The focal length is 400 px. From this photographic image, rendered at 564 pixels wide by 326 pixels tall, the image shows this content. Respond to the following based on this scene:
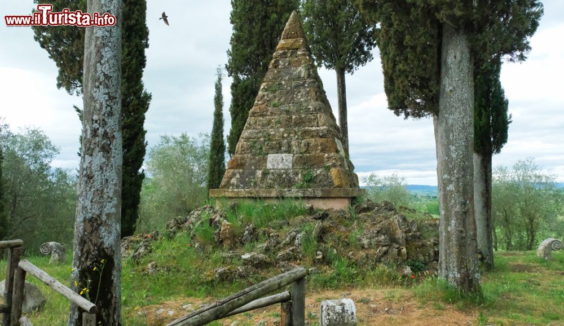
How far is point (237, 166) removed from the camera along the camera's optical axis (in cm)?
912

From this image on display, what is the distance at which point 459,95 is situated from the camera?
6051mm

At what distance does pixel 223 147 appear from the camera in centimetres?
1655

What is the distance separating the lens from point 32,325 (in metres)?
4.42

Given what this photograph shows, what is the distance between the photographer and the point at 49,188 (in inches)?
539

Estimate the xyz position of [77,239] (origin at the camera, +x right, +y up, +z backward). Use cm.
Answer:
(-233, -87, -452)

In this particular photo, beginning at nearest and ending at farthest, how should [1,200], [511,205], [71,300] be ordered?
[71,300], [1,200], [511,205]

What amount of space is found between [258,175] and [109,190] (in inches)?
181

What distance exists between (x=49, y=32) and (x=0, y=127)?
3.58 meters

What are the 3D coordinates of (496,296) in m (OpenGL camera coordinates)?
(3.28, -2.05, -6.08)

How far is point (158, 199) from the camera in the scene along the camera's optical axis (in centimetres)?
1819

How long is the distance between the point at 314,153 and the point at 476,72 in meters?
3.51

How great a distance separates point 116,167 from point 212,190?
4.49 metres

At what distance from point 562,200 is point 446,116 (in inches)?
731

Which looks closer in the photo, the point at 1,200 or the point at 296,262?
the point at 296,262

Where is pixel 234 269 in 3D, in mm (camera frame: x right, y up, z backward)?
(-809, -1836, -6809)

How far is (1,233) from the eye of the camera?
10531 mm

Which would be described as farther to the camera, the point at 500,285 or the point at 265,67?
the point at 265,67

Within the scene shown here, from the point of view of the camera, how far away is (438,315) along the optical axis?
5.21 m

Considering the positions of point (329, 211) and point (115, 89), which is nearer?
point (115, 89)

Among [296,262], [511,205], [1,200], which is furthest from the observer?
[511,205]

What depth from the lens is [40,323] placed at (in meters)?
5.43

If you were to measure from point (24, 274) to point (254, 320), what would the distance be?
115 inches
